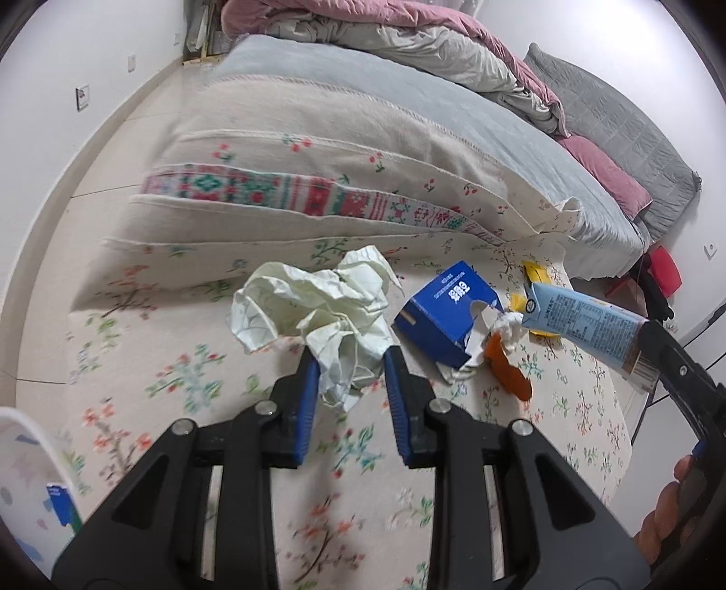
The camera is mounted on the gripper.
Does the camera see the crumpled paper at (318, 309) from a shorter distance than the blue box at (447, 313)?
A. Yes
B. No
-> A
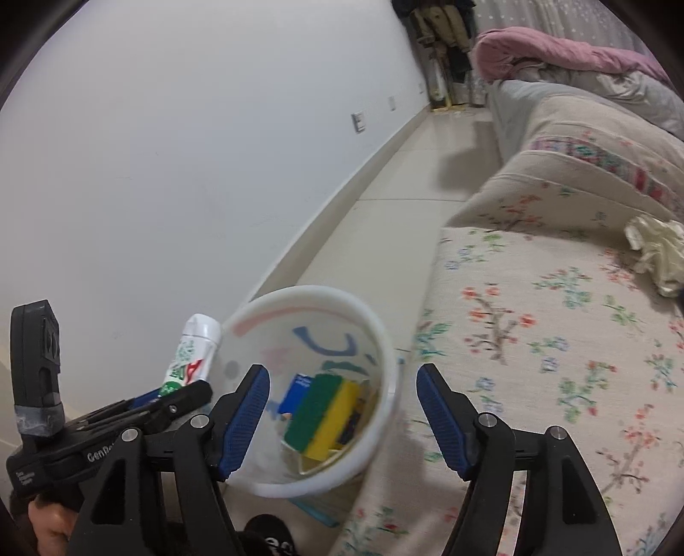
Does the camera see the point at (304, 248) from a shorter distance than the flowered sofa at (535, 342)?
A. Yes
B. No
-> B
